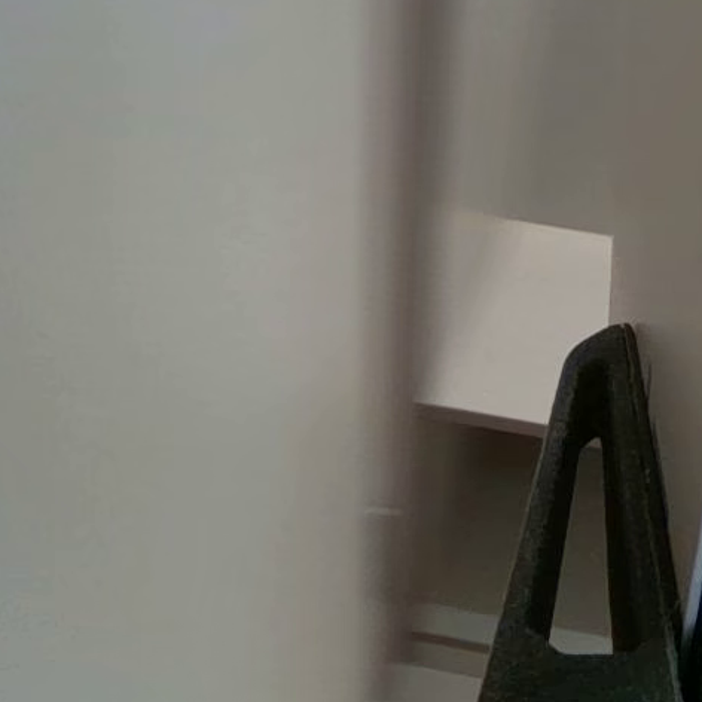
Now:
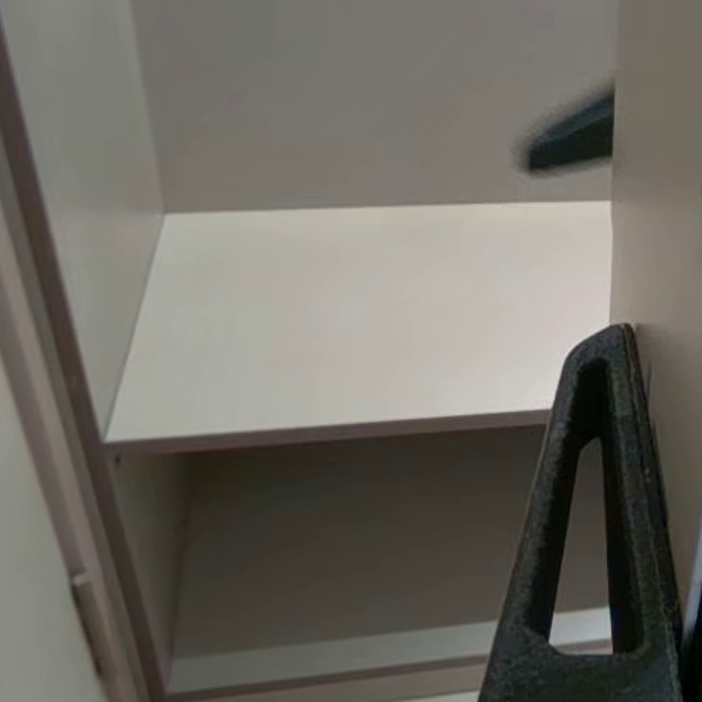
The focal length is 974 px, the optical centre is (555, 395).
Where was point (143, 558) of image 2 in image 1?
[427, 509]
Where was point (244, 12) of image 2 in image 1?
[620, 58]
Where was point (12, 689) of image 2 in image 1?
[315, 582]
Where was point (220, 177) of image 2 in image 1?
[565, 197]
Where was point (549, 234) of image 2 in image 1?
out of view
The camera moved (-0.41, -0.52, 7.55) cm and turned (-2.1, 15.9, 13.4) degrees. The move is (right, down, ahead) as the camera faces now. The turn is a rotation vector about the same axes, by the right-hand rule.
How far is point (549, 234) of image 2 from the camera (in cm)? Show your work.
Match in image 1: out of view, so can't triangulate
Depth by eye ≈ 118.8 cm
